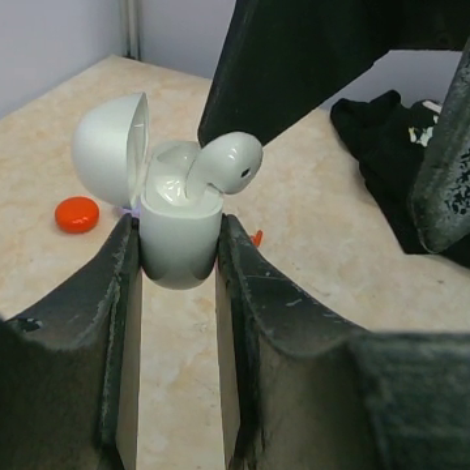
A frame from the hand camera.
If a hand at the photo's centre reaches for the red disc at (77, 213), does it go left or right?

left

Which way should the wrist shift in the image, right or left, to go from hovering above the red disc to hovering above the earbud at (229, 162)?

right

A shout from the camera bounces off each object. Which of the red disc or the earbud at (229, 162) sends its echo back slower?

the red disc

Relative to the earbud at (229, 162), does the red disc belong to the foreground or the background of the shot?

the background

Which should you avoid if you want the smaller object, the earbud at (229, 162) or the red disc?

the red disc

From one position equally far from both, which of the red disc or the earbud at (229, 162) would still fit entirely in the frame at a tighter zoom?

the earbud

